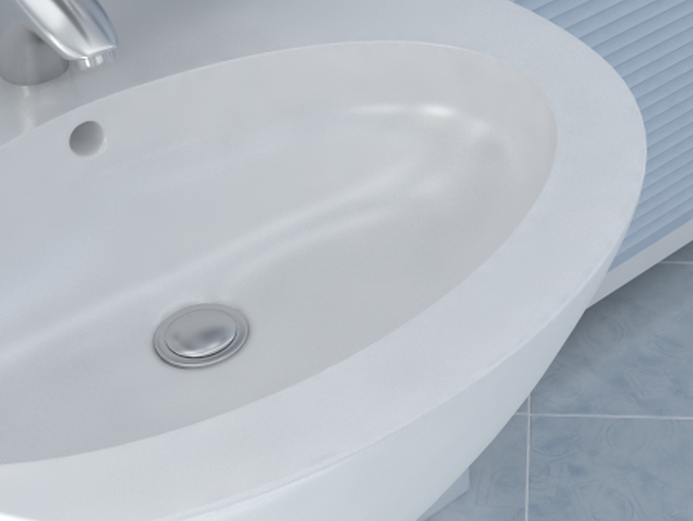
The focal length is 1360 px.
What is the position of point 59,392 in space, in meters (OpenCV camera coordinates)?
(-0.19, 0.09, 0.93)

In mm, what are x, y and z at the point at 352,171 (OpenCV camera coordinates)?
(5, -69, 1050)

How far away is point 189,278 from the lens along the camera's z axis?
1.01 metres

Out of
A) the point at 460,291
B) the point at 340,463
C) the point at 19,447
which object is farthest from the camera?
the point at 19,447

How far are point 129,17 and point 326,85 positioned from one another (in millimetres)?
164

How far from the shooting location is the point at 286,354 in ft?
3.11

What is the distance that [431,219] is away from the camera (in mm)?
1019

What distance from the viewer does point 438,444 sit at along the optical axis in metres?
0.74

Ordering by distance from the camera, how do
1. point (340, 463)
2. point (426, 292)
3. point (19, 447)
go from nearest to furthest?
1. point (340, 463)
2. point (19, 447)
3. point (426, 292)

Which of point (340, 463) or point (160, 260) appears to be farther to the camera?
point (160, 260)

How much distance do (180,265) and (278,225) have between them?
0.08 meters

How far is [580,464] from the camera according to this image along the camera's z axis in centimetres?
179

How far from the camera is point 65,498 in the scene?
2.24 ft

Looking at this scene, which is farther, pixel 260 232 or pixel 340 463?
pixel 260 232

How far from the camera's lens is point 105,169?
101cm

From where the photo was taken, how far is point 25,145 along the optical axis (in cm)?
96

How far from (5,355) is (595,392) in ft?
3.67

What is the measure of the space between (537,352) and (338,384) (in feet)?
0.37

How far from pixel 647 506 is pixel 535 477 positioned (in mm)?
148

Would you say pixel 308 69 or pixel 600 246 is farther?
pixel 308 69

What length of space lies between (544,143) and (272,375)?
0.25 metres

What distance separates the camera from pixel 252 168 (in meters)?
1.05

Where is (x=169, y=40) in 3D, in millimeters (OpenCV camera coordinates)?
(-133, -166, 1028)
